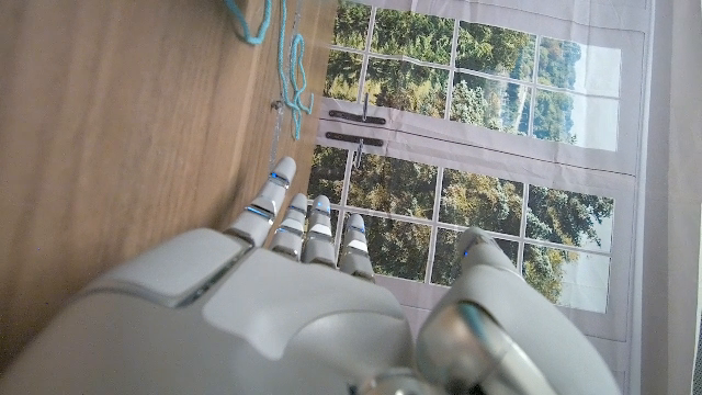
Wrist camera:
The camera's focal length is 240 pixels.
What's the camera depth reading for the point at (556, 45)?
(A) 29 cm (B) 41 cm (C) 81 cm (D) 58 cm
D
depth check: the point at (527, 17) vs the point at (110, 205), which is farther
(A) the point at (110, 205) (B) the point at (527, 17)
B
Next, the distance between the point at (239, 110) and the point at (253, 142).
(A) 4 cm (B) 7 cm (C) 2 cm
A
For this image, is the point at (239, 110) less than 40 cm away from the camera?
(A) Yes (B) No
A
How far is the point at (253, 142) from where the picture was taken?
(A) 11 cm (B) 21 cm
B
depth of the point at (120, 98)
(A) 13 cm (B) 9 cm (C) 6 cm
B
